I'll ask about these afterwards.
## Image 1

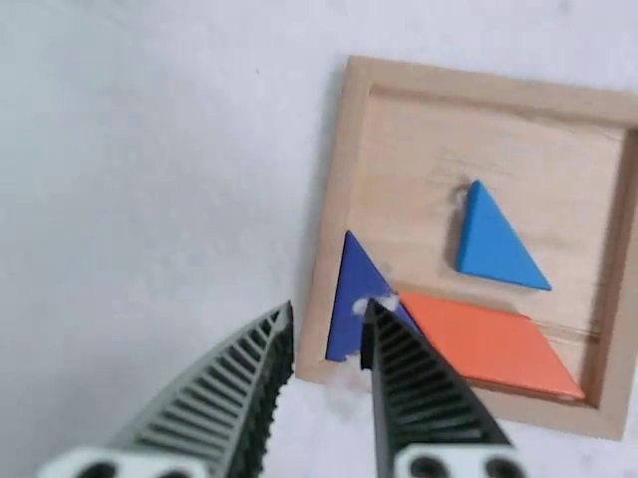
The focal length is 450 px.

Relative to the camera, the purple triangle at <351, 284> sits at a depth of 17 centimeters.
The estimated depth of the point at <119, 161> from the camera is 18 centimeters.
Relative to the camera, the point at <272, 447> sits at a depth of 18 centimeters.
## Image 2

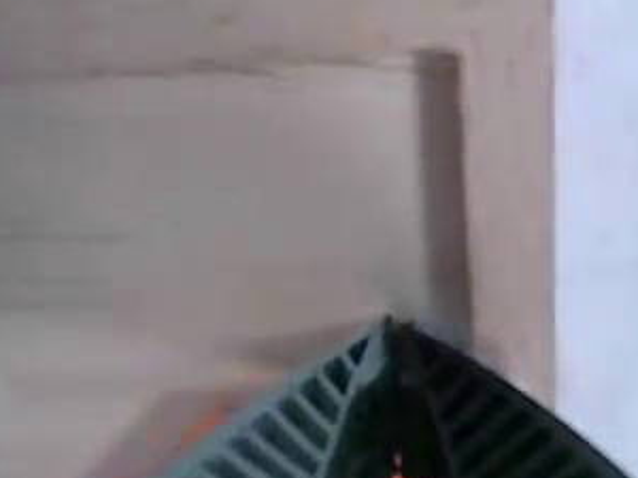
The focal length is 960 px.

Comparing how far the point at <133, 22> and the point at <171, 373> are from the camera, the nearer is the point at <133, 22>.
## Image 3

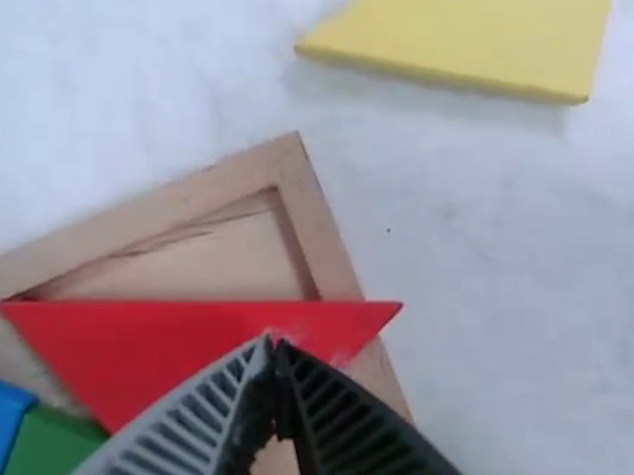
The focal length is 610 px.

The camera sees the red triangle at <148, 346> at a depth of 14 centimeters.
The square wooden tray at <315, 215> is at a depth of 14 centimeters.
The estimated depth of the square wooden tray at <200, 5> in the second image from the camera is 9 centimeters.
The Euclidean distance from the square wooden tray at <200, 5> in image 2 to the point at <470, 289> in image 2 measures 4 centimeters.
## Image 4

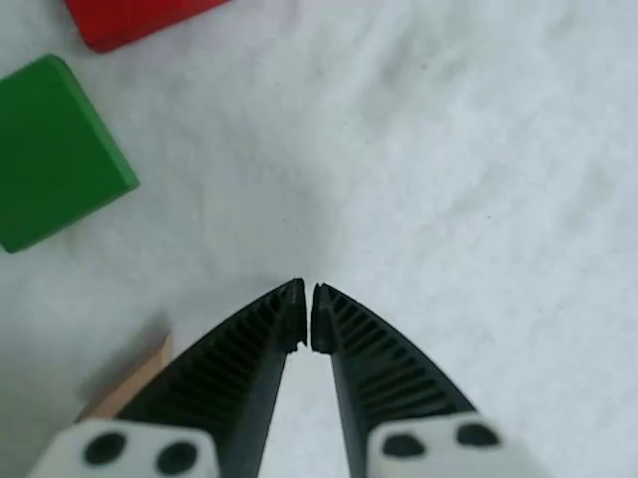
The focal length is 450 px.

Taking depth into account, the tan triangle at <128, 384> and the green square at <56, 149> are 6 centimeters apart.
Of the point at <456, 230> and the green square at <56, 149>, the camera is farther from the point at <456, 230>.
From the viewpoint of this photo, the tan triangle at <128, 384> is 11 centimeters away.
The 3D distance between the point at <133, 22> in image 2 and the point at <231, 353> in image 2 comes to 5 centimeters.
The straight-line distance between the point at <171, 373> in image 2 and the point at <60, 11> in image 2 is 5 centimeters.
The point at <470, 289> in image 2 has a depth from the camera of 11 centimeters.
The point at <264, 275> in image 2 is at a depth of 11 centimeters.
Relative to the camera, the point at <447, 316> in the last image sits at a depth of 13 centimeters.
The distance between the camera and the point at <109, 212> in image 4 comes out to 12 centimeters.
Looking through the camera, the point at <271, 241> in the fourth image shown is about 12 centimeters away.
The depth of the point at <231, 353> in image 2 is 12 centimeters.
